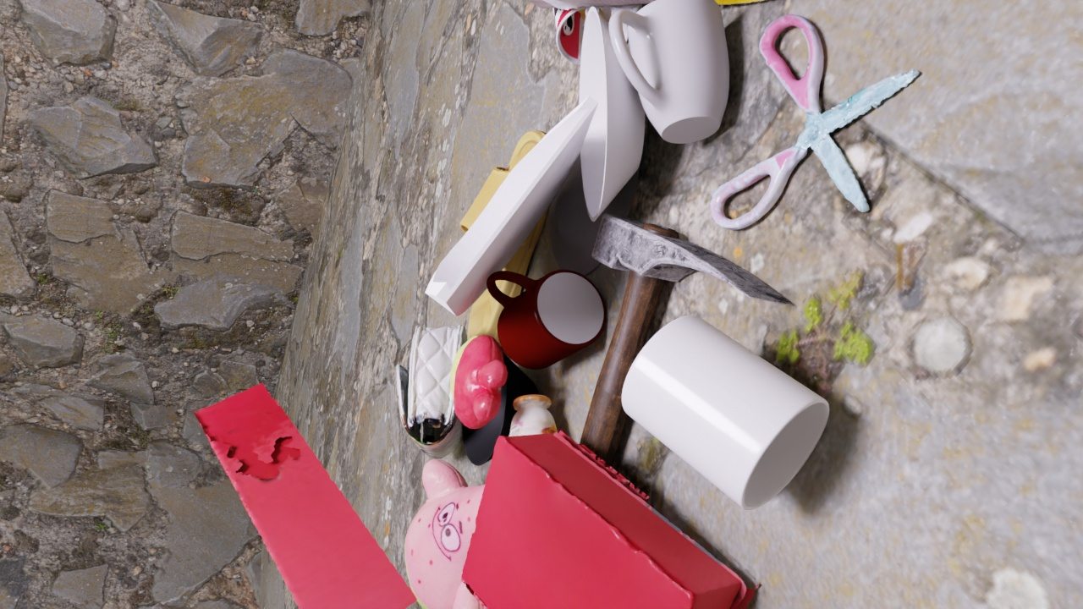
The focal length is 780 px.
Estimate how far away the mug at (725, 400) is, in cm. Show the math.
Endpoints: (641, 348), (801, 468)
True span: about 11.8 cm
Span in pixels = sqrt((801 - 641)^2 + (468 - 348)^2) = 200 px
Distance = focal length * true span / span in pixels = 780 * 11.8 / 200 = 46.0 cm
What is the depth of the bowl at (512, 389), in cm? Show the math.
Endpoints: (523, 370), (465, 454)
True span: about 10.5 cm
Span in pixels = sqrt((523 - 465)^2 + (454 - 370)^2) = 102 px
Distance = focal length * true span / span in pixels = 780 * 10.5 / 102 = 80.3 cm
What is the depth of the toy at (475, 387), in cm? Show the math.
Endpoints: (487, 335), (468, 428)
True span: about 9.2 cm
Span in pixels = sqrt((487 - 468)^2 + (428 - 335)^2) = 95 px
Distance = focal length * true span / span in pixels = 780 * 9.2 / 95 = 75.5 cm
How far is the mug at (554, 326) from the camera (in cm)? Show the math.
Endpoints: (498, 319), (606, 319)
True span: about 9.9 cm
Span in pixels = 606 - 498 = 108 px
Distance = focal length * true span / span in pixels = 780 * 9.9 / 108 = 71.5 cm
